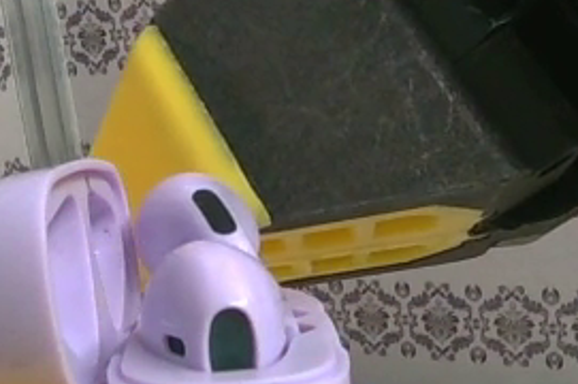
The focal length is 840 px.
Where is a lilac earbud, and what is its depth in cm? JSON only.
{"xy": [193, 208], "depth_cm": 7.9}
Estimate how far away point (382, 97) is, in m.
0.114
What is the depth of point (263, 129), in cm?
11.5
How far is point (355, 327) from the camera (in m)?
0.737
